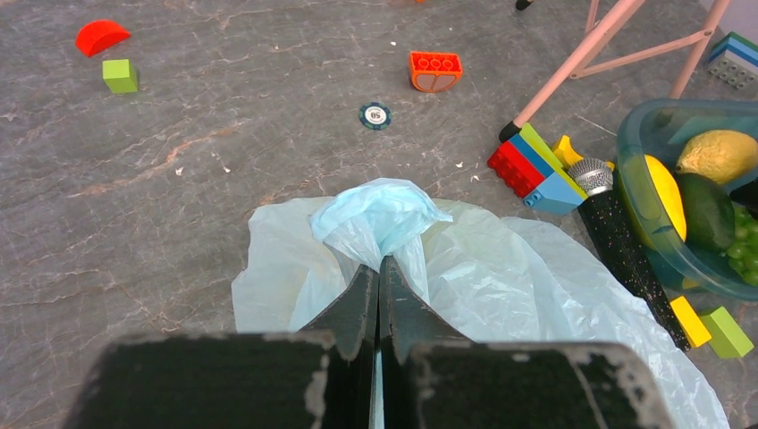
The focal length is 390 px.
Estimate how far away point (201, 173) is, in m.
0.406
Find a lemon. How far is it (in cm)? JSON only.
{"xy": [720, 154], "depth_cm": 46.9}
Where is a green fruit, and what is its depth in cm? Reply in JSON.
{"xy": [709, 209], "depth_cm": 44.3}
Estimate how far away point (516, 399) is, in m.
0.030
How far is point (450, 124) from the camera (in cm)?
49.5
